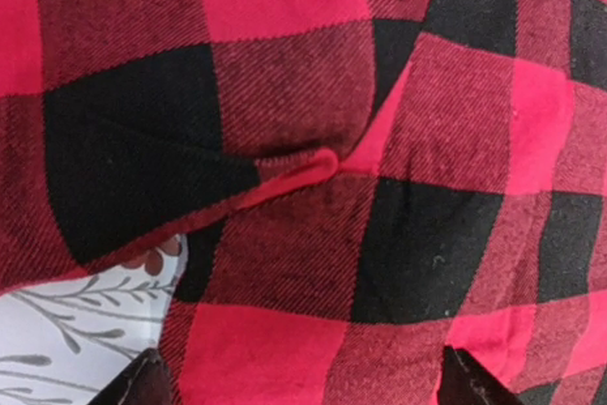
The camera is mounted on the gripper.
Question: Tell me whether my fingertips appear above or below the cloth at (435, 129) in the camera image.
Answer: Below.

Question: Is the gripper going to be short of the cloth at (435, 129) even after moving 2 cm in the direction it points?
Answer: Yes.

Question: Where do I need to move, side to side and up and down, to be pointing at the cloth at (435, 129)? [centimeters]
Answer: right by 3.4, then up by 4.3

